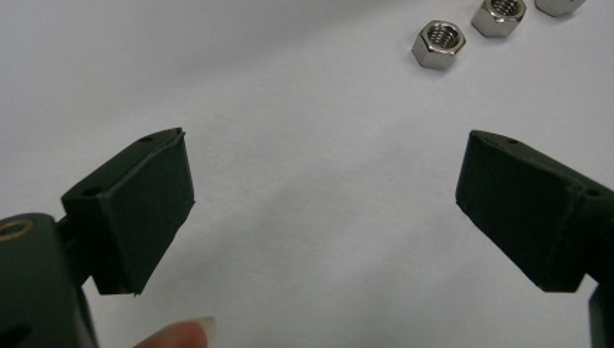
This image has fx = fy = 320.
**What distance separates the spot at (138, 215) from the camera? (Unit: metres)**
0.070

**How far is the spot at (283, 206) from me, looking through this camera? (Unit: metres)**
0.134

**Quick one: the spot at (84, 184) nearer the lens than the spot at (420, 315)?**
Yes.

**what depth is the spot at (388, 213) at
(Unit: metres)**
0.134

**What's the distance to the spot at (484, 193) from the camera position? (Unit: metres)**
0.085

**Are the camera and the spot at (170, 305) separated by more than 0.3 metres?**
No.

